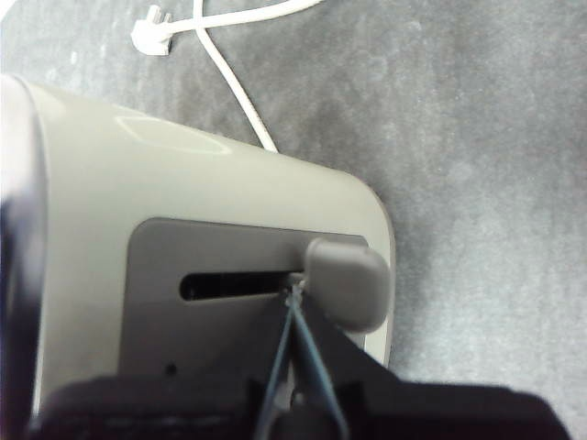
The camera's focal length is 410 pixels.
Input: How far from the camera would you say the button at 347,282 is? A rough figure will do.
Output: 13 cm.
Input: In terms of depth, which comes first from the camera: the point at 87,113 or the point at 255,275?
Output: The point at 87,113.
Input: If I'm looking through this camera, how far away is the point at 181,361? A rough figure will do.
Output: 10 cm.
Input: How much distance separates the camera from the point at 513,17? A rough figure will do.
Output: 19 cm.
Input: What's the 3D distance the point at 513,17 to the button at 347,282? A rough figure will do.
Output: 15 cm.
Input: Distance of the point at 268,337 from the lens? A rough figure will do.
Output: 10 cm.
